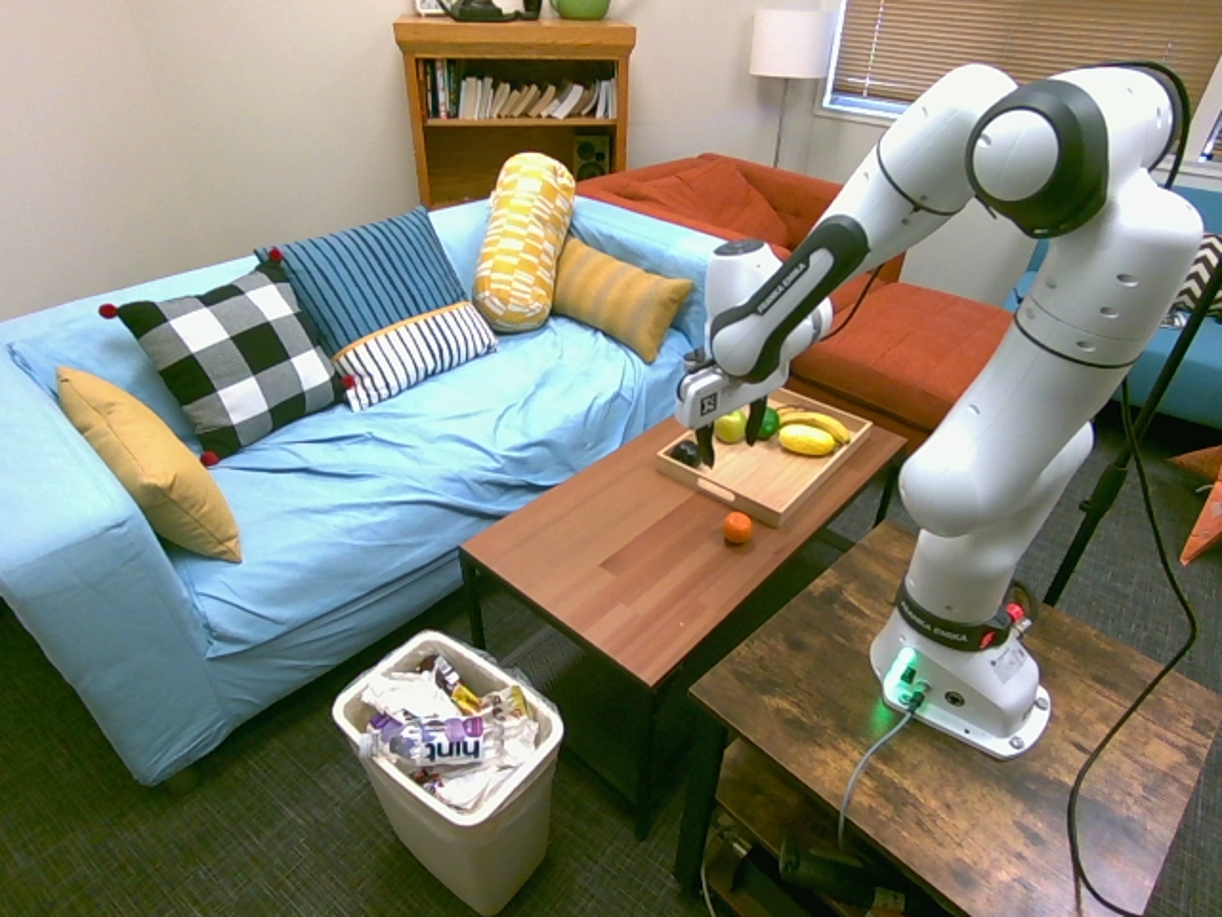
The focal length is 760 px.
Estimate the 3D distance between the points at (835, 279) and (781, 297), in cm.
6.6
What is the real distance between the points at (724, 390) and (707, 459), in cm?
12.7
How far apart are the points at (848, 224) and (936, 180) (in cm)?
9.1
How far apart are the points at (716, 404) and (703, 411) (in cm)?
2.6
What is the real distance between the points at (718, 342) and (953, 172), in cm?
31.7
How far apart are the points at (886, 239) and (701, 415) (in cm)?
38.7
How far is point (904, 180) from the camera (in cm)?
74.5
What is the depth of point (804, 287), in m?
0.84
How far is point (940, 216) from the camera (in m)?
0.77
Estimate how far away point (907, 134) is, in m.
0.73
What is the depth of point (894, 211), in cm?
77.1
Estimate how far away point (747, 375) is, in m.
0.94
